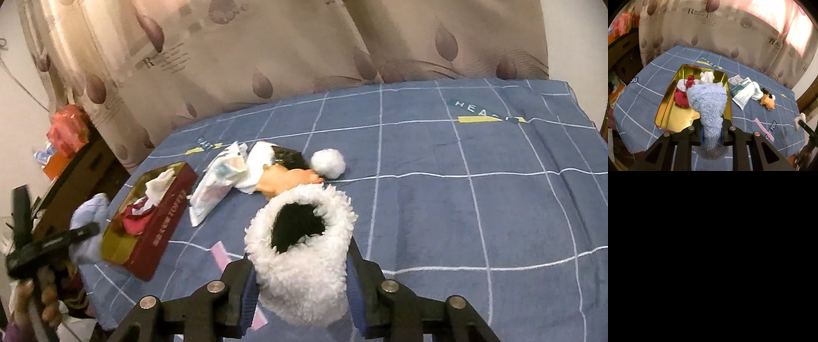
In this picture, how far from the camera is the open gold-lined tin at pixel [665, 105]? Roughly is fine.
192mm
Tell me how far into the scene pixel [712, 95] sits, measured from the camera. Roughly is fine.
104mm
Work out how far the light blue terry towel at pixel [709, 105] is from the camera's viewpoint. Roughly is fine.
93mm
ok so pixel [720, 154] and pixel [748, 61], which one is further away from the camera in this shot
pixel [748, 61]
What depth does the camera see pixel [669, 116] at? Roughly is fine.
194mm
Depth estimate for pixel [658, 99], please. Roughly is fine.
218mm
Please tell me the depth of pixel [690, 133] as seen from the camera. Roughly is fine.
68mm
